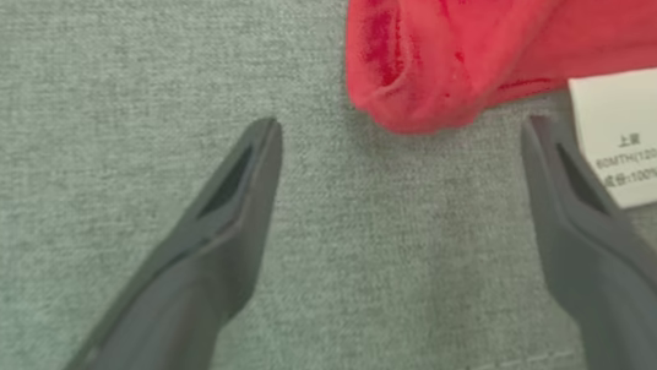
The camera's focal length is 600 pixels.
**Question:** Is point (606, 336) farther from the camera than point (471, 145), or is it the other way around?
**Answer:** Point (471, 145).

**Question:** Depth of point (68, 168) from the viewer in centimetres?
**Answer:** 12.6 cm.

**Question:** Depth estimate for point (39, 168), please. (in centimetres)
**Answer:** 12.5 cm.

**Question:** Estimate the distance between the camera and point (539, 93). (in centimetres)
**Answer:** 13.8 cm.

**Question:** From the camera, how far is point (307, 299) in centimetres?
**Answer:** 12.5 cm.

